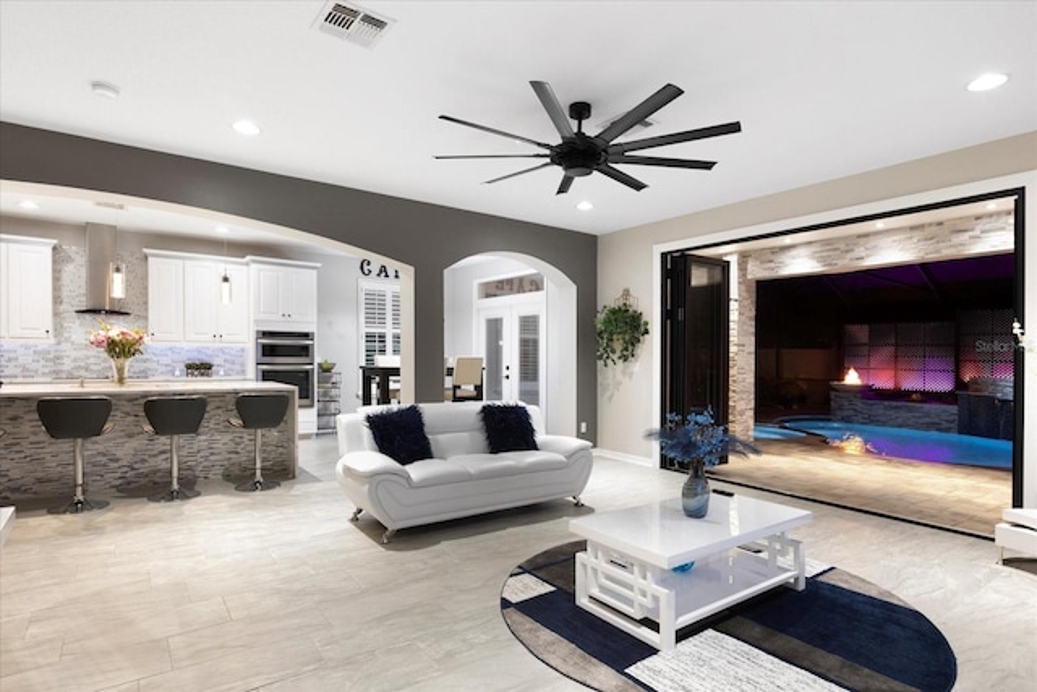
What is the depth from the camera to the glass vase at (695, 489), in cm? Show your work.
Opposite edges: (700, 461), (692, 518)
Real size across the line of sight ≈ 31.8 cm
Size in the image = sqrt((700 - 692)^2 + (518 - 461)^2) = 58 px
Focal length ≈ 570 px
Depth = focal length * real size / size in the image = 570 * 31.8 / 58 = 312.5 cm
